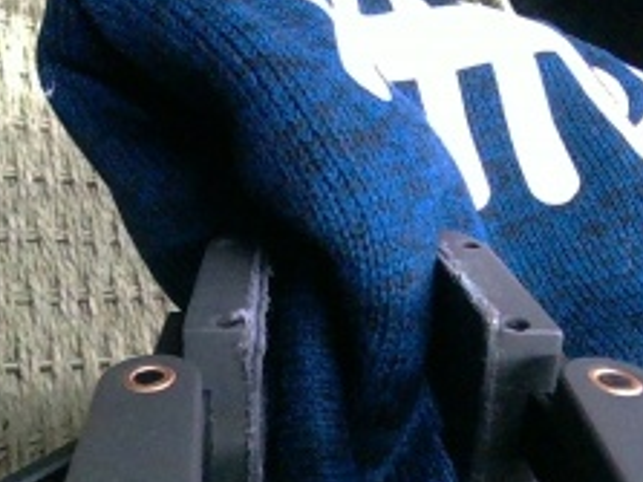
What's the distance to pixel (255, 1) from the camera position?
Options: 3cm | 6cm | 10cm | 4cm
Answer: 10cm
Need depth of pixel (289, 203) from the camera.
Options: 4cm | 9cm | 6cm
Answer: 9cm
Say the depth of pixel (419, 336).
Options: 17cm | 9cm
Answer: 9cm
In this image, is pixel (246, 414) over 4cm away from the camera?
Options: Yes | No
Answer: Yes
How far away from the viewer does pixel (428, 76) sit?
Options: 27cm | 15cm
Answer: 15cm
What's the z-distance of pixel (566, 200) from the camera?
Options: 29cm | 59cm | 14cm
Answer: 14cm
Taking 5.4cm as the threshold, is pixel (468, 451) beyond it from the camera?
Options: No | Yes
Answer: Yes
